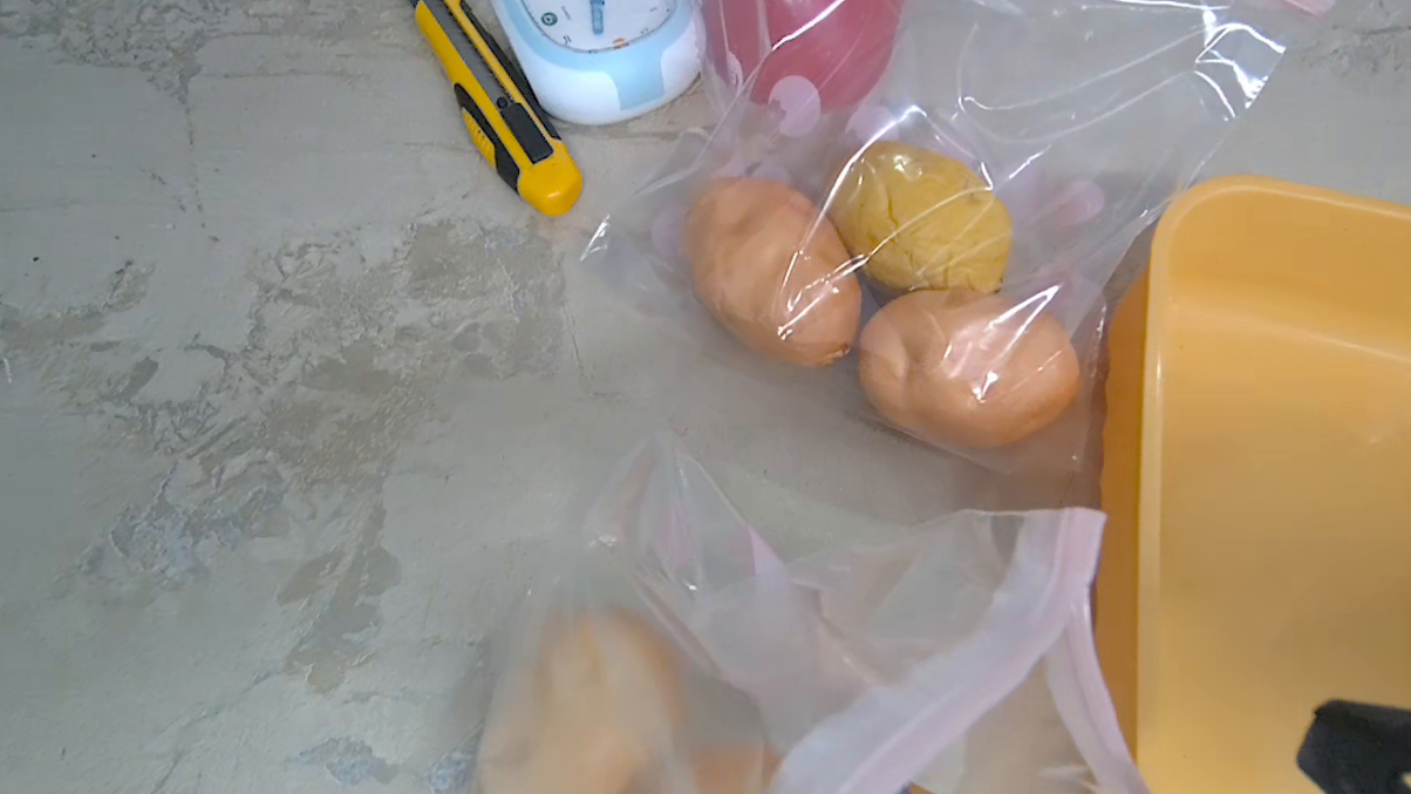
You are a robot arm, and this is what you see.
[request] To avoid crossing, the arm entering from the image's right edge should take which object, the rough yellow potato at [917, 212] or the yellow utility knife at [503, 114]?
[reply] the rough yellow potato
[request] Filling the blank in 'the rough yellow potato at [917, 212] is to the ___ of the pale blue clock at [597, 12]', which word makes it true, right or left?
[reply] right
